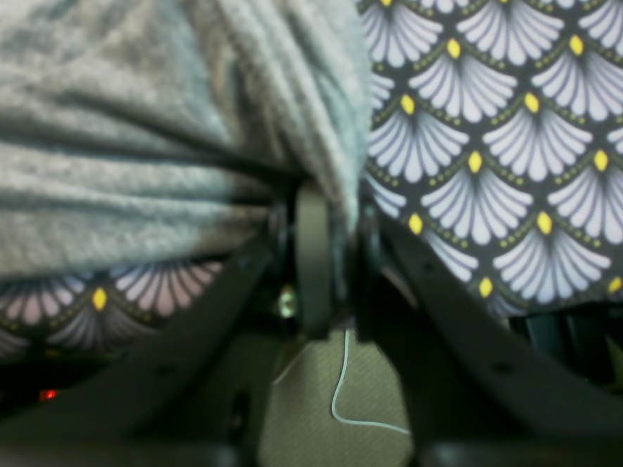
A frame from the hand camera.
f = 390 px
The spot at (542,305) nearer to the lens than the spot at (97,407)?
(1) No (2) Yes
Answer: 1
Give me the range from the camera to the spot at (440,90).
(1) 5.0 inches (2) 7.7 inches (3) 18.3 inches (4) 11.9 inches
Answer: 1
Compute the depth of the spot at (381,135) in camera coordinates.
(1) 2.9 inches (2) 4.9 inches
Answer: 2
the camera and the spot at (621,118) more than 3 inches apart?
(1) Yes (2) No
Answer: 1
What's the distance to the spot at (21,310) from the camera position?
(1) 4.9 inches (2) 9.5 inches (3) 2.5 inches
Answer: 1
Let me check the distance from the spot at (615,67) to the spot at (97,407).
(1) 3.4 inches (2) 6.7 inches (3) 26.8 inches (4) 13.4 inches
Answer: 2
